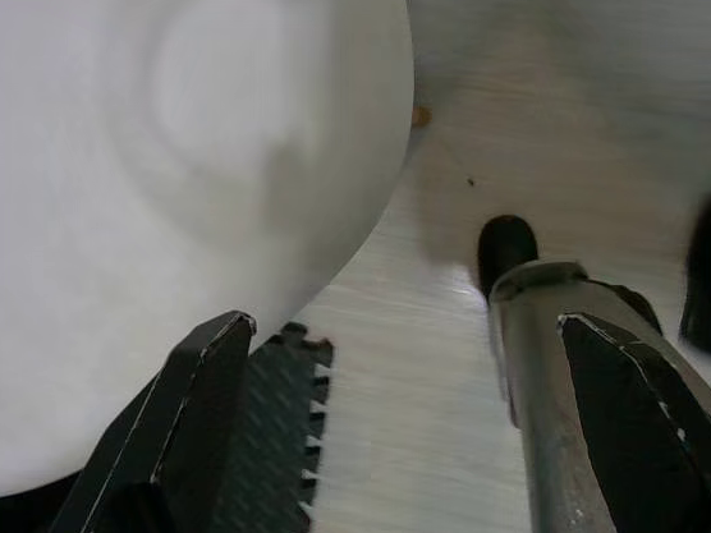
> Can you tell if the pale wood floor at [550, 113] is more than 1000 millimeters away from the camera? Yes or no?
no
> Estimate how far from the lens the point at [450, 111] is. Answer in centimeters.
approximately 57.3 centimeters
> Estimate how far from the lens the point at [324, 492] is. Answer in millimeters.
approximately 724 millimeters
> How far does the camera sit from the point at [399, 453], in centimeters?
approximately 68.9 centimeters
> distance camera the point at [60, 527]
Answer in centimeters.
approximately 6.2 centimeters
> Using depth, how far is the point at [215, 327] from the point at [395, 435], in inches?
approximately 24.7 inches
